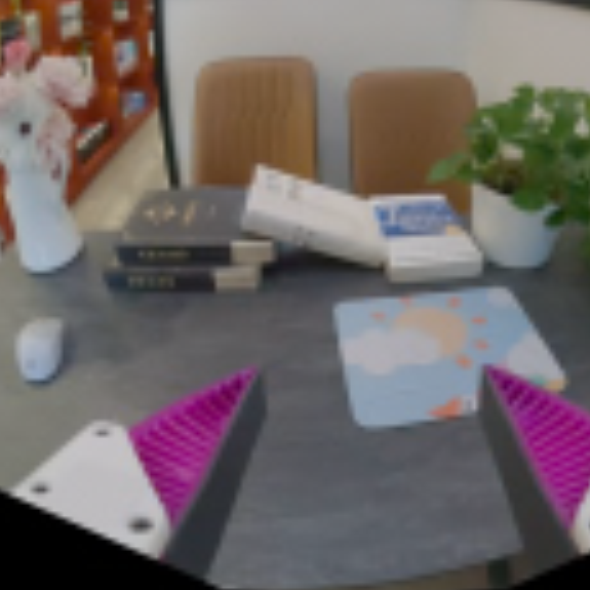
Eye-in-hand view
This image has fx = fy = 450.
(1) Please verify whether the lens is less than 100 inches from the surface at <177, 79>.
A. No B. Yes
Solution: B. Yes
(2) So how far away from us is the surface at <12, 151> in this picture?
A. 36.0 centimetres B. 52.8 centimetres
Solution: B. 52.8 centimetres
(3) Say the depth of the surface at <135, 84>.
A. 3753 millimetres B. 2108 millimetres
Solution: A. 3753 millimetres
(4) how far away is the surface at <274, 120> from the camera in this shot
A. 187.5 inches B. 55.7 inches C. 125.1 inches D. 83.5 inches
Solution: B. 55.7 inches
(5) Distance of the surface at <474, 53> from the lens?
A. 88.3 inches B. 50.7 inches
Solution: B. 50.7 inches
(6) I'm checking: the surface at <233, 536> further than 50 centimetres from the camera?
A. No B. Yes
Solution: A. No
